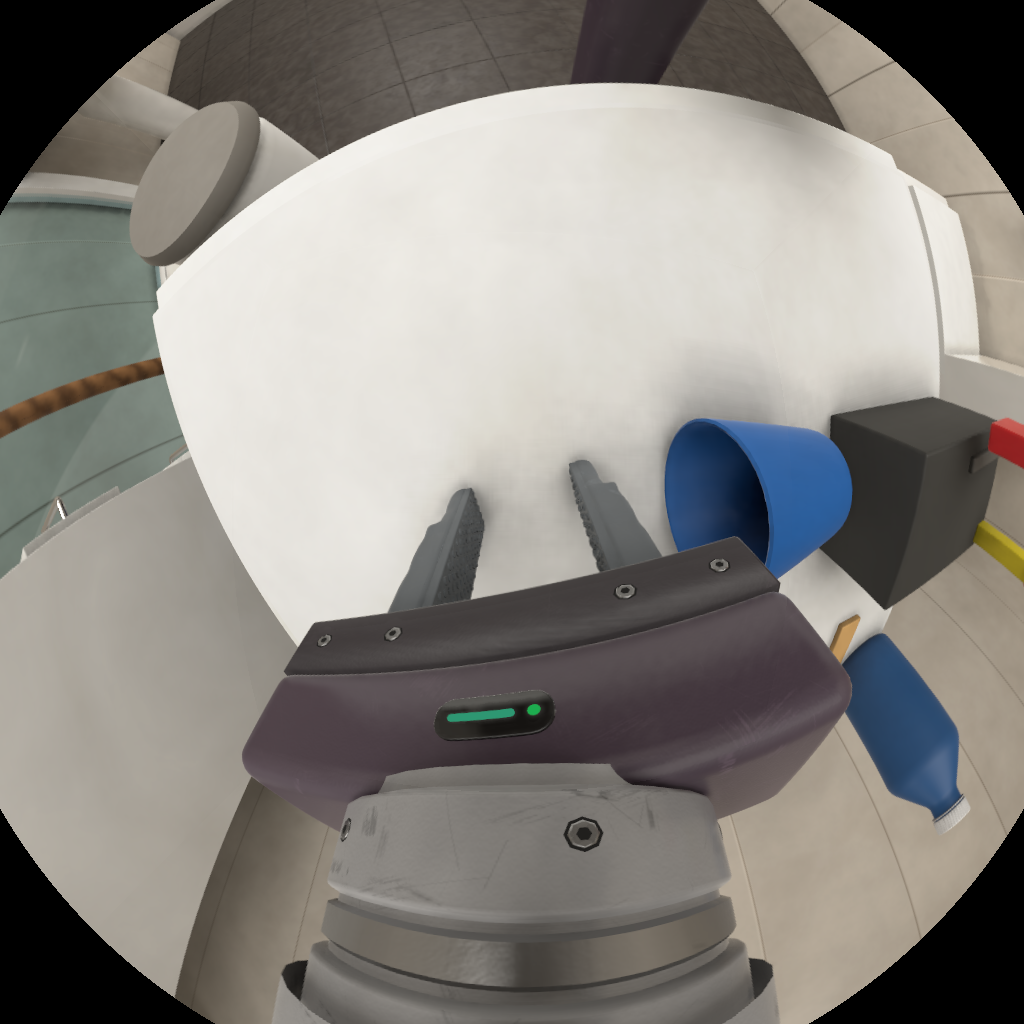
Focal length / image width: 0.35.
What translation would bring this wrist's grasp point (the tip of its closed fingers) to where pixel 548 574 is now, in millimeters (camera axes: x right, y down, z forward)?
(14, 45, 21)

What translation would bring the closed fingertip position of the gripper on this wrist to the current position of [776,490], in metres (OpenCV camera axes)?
(0.086, 0.001, -0.084)

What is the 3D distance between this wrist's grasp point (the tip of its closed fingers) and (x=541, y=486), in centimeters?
1.0

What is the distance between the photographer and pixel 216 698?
431 mm

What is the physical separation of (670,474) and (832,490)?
8.6cm

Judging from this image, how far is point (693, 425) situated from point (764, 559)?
0.082m

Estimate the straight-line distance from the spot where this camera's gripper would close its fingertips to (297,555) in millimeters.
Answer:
156

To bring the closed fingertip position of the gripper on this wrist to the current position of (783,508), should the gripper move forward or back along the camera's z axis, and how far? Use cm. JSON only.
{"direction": "back", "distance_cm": 8.4}

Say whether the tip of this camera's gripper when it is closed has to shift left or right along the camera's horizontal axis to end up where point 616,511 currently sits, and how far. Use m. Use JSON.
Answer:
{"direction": "right", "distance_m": 0.029}

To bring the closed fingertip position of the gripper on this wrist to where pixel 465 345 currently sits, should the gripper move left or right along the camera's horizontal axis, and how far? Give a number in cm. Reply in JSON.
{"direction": "left", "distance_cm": 2.9}

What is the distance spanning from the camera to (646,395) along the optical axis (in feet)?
0.528

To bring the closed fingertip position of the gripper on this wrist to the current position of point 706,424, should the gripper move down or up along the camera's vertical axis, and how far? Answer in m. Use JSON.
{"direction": "up", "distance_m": 0.029}

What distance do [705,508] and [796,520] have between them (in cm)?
7.5

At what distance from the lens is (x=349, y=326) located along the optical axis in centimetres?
14.9

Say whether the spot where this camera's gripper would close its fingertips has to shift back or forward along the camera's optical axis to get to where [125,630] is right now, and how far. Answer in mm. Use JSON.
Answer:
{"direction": "forward", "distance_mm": 108}

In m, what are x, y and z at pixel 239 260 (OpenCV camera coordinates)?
(-0.158, -0.146, 0.126)

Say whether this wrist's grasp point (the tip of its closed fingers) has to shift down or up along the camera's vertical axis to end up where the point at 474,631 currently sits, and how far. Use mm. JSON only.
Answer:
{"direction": "down", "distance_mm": 32}

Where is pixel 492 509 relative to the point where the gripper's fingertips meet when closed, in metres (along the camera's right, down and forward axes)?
(-0.017, 0.007, 0.004)

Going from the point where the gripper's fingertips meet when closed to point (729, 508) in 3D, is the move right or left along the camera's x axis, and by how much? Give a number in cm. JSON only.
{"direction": "right", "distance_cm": 11.6}

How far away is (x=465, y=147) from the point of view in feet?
0.352
